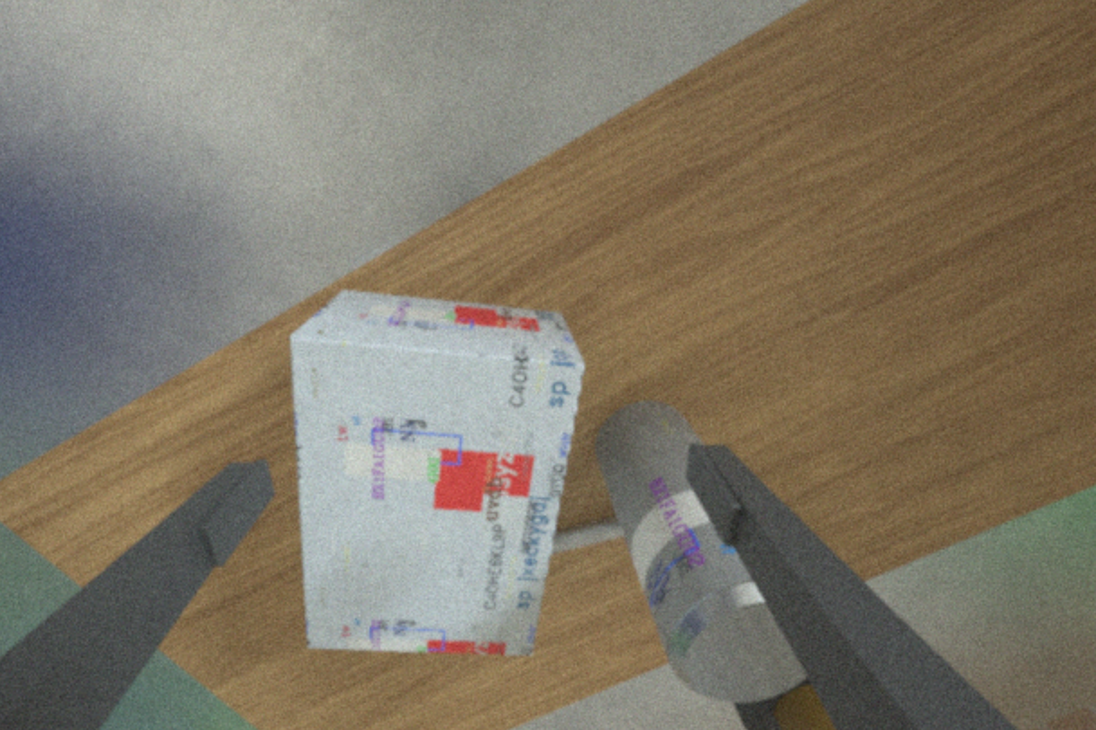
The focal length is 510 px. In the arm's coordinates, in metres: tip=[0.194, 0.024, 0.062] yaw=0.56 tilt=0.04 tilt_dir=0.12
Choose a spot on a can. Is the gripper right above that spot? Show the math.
Can: pixel (689, 563)
Spot straight below the gripper: (483, 369)
Offset right in the picture ≈ 0.066 m
Offset up in the picture ≈ -0.055 m
Picture right, in the arm's axes = (cos(yaw), sin(yaw)) = (cos(0.56), sin(0.56)) = (0.847, 0.531)
Picture up, in the arm's axes = (-sin(yaw), cos(yaw)) = (-0.531, 0.847)
Move = offset right × picture right + offset up × picture up = 0.066 × (0.847, 0.531) + (-0.055) × (-0.531, 0.847) = (0.085, -0.012) m
Target = tip + move = (0.194, 0.024) + (0.085, -0.012) = (0.279, 0.012) m
Distance to move = √(0.085² + (-0.012)²) = 0.086 m
Lined up (within 0.02 m)? 0.086 ≥ 0.02, so no
